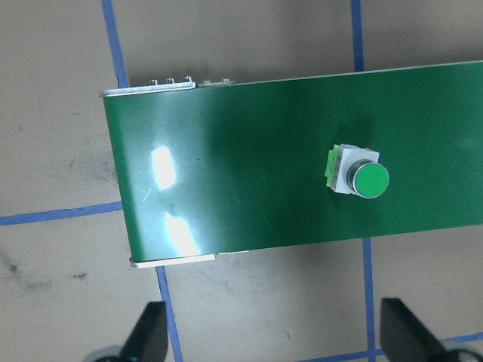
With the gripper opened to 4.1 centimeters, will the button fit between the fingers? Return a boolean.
true
